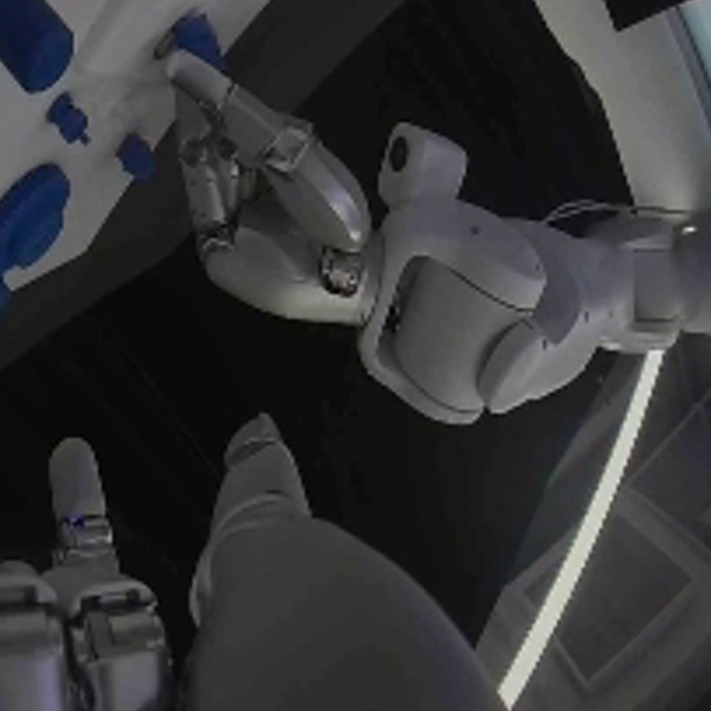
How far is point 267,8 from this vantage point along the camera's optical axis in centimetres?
32.9

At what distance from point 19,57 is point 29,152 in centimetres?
13.9

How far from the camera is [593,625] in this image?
218.9 cm

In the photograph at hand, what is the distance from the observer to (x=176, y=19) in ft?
0.708

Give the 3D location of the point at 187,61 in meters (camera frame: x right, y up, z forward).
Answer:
(-0.073, 0.122, 0.217)

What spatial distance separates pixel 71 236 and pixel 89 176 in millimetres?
64

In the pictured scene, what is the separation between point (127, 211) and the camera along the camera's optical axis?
0.414m

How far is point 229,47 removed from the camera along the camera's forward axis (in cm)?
32.2

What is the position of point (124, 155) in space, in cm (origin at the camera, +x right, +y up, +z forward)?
(-14.4, 11.5, 28.8)

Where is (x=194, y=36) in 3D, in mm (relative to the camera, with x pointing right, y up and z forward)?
(-72, 137, 224)

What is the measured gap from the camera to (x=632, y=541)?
2.302 metres

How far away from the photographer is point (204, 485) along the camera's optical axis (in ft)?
2.649

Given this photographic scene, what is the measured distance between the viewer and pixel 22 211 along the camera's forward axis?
20.1cm

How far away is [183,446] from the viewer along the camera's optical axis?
0.781 meters
